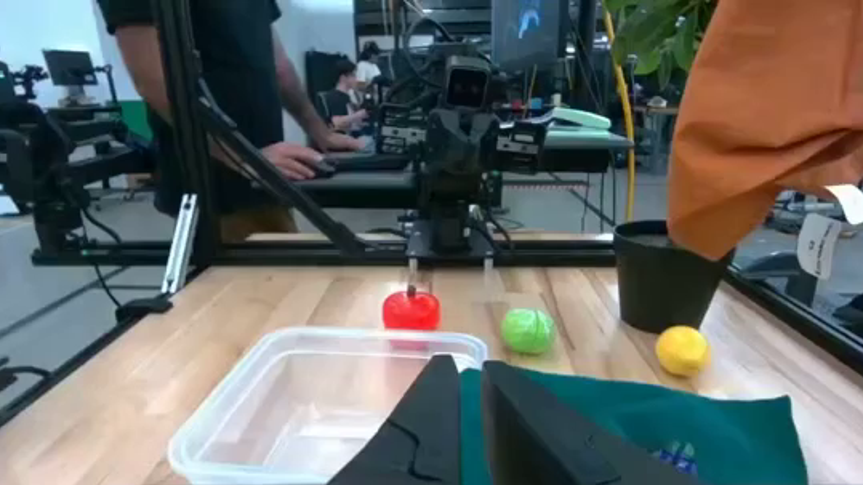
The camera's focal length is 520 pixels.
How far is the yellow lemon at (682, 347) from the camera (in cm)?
45.5
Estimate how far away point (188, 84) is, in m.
0.681
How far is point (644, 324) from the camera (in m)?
0.550
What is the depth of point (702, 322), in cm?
56.9
